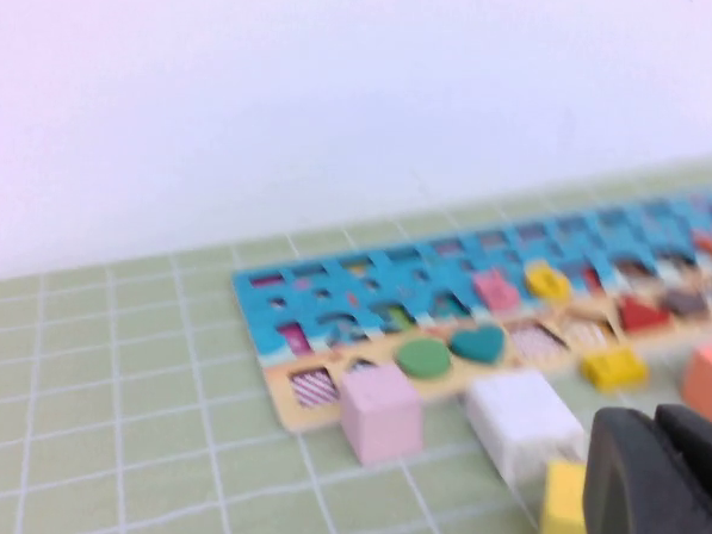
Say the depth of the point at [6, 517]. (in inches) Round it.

14 in

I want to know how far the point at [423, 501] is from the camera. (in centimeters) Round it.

37 cm

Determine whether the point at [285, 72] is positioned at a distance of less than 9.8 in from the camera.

no

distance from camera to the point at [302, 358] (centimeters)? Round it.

46 cm

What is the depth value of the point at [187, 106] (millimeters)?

568 mm

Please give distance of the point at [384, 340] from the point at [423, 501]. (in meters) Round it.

0.13 m

